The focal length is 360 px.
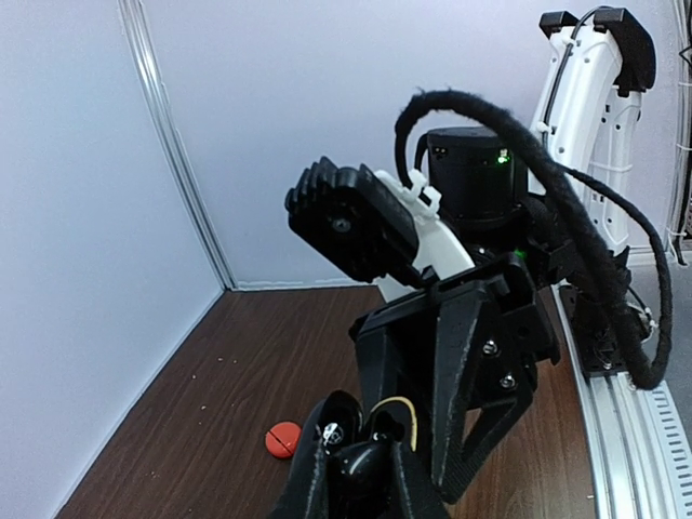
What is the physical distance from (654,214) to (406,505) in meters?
0.745

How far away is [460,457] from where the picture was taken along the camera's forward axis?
112mm

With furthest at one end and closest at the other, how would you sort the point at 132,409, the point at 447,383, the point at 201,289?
the point at 201,289 → the point at 132,409 → the point at 447,383

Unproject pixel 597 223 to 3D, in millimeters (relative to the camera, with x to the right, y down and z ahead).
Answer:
(285, -56, 362)

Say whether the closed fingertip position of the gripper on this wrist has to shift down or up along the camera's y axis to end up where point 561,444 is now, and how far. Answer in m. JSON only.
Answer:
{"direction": "down", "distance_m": 0.143}

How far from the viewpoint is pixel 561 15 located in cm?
25.6

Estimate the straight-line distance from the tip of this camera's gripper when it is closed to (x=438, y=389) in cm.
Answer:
4.4

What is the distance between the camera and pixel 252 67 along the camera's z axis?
23.53 inches

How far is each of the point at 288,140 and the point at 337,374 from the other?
17.30 inches

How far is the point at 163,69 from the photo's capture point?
63.4cm

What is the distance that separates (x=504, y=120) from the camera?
8.2cm

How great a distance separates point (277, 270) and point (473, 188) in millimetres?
696

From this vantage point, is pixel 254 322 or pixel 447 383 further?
pixel 254 322

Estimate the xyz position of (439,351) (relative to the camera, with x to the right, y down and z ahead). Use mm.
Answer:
(32, 31, 136)

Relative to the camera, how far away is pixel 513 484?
0.315 metres

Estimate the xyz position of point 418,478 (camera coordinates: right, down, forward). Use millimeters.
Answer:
(14, 47, 73)

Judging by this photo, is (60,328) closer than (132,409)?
Yes

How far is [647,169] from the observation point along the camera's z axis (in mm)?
495

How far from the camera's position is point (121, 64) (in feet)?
1.868

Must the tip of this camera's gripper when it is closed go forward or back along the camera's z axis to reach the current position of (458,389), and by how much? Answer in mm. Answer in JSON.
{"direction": "forward", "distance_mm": 29}

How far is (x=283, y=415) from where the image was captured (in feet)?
1.561

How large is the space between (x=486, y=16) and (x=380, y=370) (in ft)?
1.898

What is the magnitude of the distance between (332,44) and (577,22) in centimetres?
42.2

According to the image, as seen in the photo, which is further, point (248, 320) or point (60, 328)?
point (248, 320)

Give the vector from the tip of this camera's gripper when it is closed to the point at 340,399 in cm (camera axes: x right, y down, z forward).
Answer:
(-0.7, -0.7, 3.2)

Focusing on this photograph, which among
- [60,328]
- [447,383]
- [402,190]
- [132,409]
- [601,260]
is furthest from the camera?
[132,409]

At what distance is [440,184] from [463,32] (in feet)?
1.459
